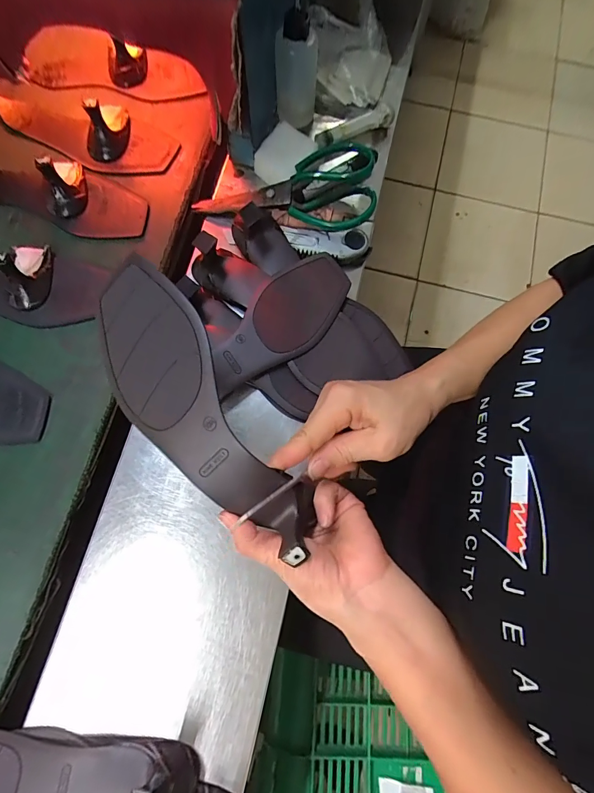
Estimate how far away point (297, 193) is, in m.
0.410
